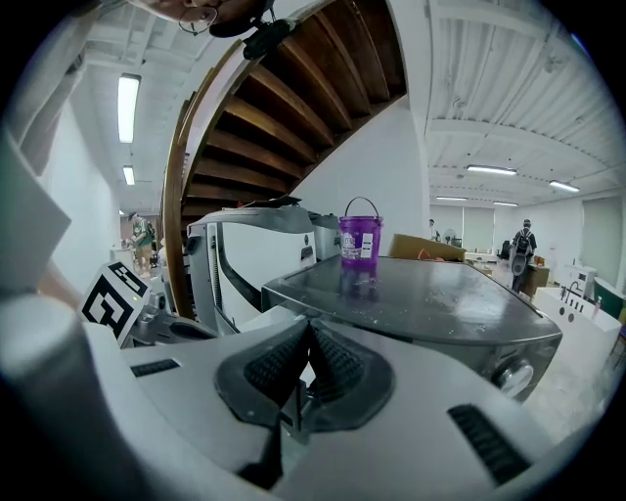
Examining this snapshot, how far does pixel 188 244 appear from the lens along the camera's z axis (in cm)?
61.7

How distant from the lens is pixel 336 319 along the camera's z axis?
0.203m

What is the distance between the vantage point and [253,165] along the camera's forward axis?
4.391ft

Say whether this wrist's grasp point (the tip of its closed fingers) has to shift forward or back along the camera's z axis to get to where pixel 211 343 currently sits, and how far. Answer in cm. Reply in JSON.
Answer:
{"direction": "back", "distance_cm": 5.0}

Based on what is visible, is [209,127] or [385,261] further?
[209,127]

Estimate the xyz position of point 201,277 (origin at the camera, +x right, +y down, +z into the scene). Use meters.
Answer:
(-0.573, 0.152, 0.638)

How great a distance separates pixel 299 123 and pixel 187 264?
172.6 centimetres

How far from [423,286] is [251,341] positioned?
0.378 m

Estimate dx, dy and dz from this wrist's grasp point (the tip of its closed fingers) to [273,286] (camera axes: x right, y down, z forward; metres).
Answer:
(-0.083, 0.034, 0.214)

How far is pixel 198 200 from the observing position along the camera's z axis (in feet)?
4.273

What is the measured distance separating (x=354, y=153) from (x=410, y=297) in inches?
66.19

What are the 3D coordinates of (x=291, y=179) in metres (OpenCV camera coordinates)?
(-0.283, -0.901, 1.837)

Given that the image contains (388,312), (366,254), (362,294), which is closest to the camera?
(388,312)

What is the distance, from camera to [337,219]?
4.558ft

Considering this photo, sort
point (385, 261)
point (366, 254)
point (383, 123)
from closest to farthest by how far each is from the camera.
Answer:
point (366, 254) < point (385, 261) < point (383, 123)

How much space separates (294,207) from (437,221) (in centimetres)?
568.3

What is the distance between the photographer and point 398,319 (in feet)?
0.602

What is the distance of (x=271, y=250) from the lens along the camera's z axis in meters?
0.556

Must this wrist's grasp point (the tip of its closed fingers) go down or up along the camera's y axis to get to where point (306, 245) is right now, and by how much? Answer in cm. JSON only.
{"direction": "up", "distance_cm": 6.6}

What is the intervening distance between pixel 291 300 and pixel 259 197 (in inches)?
72.15

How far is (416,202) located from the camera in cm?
125.8

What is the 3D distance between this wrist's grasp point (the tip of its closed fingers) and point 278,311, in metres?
0.217

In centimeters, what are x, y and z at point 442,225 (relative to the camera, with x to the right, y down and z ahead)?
(449.8, -76.9, 413.7)

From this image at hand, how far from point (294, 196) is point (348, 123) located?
42.70 inches

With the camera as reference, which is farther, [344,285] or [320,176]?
[320,176]

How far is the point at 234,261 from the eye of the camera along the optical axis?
0.554 m

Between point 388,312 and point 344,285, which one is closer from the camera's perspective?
point 388,312
